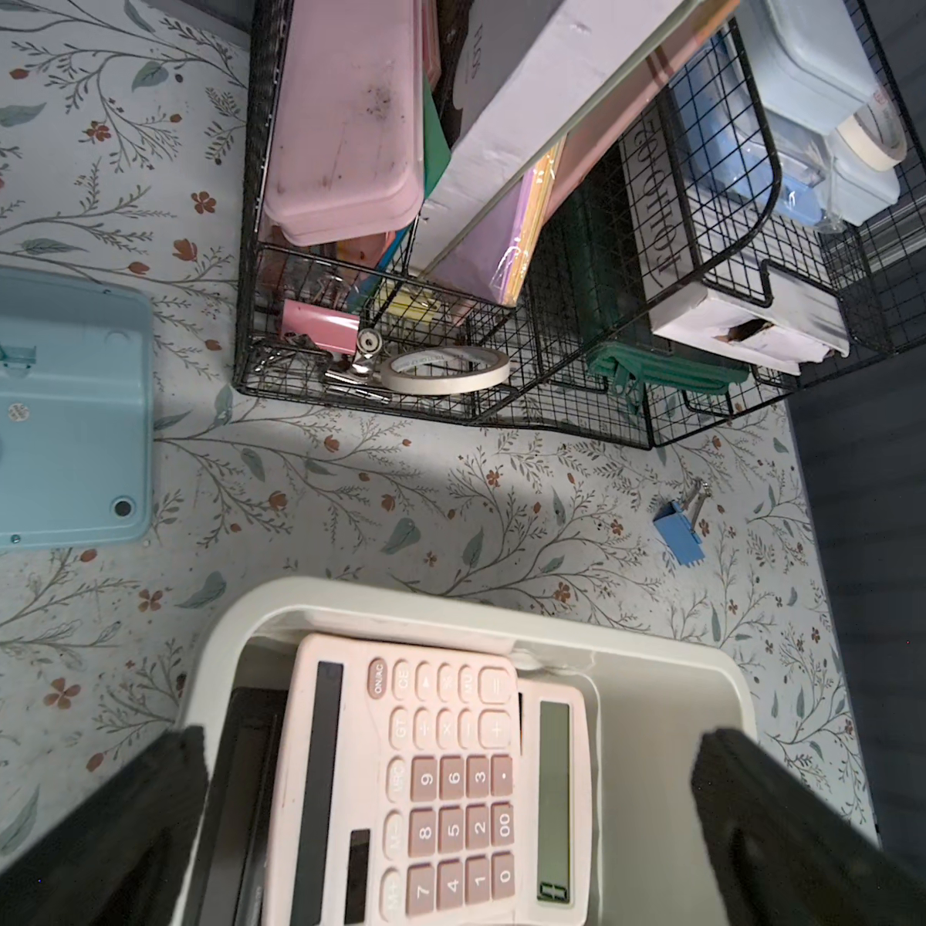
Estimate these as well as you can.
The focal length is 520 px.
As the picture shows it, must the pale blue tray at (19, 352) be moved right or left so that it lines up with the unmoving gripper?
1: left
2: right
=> 2
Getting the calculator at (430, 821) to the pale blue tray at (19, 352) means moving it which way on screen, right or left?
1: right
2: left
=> 2
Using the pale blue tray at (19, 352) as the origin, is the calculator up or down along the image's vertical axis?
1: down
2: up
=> 1
